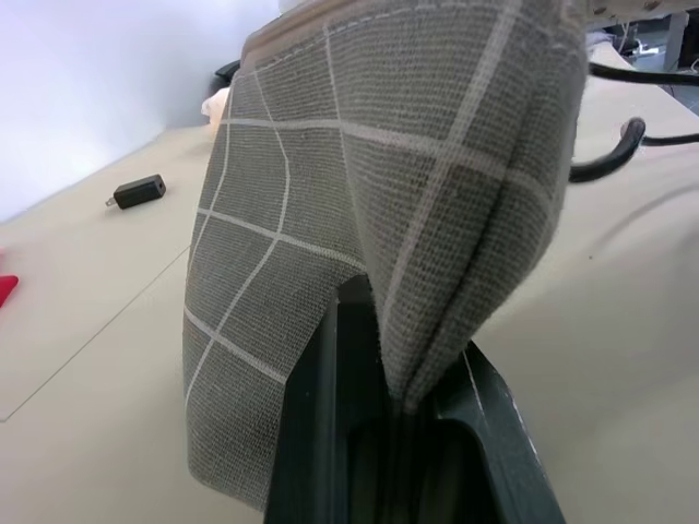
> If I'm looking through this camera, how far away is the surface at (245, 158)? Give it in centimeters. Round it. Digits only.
15
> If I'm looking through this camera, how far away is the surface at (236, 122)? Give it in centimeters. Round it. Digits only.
16
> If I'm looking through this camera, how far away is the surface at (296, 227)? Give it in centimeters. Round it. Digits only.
12
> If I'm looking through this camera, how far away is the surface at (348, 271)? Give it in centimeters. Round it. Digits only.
10
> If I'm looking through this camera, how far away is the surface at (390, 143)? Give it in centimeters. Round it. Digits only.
6
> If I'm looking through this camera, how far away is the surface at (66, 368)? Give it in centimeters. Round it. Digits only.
27
